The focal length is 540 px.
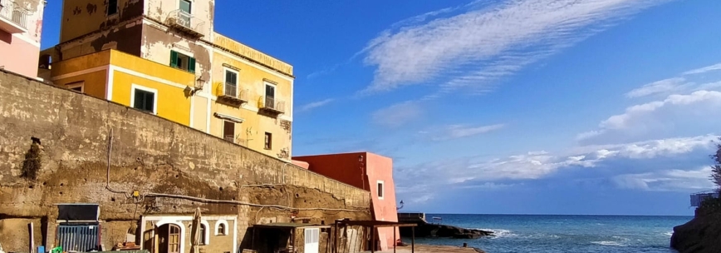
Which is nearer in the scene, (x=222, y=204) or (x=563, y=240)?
(x=222, y=204)

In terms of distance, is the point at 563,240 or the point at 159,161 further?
the point at 563,240

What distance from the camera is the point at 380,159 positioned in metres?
31.7

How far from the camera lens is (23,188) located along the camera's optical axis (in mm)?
12323

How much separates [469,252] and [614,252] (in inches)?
769

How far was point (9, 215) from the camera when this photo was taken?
12.0m

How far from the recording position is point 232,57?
2530cm

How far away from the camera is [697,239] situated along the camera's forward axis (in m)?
36.3

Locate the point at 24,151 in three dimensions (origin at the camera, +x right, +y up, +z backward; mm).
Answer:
(-8052, -603, -12402)

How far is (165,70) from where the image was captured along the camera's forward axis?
2037 cm

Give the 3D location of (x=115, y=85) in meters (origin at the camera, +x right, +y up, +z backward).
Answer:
(-8.54, 1.43, -18.32)

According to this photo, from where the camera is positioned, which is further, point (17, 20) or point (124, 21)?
point (124, 21)

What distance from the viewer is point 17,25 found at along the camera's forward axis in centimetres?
1651

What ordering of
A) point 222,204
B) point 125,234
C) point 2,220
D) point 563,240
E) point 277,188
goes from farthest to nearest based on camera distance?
point 563,240, point 277,188, point 222,204, point 125,234, point 2,220

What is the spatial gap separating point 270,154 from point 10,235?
15199 millimetres

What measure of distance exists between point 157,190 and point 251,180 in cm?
478

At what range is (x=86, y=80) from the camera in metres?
18.7

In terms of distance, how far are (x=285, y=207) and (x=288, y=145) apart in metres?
6.61

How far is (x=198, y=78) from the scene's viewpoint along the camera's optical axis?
22621 mm

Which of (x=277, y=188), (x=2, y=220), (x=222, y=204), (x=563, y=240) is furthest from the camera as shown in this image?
(x=563, y=240)

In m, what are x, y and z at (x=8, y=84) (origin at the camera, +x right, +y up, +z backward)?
(-8.25, 0.99, -12.17)

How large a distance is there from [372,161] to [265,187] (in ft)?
34.6

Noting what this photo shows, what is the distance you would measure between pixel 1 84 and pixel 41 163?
2.08m
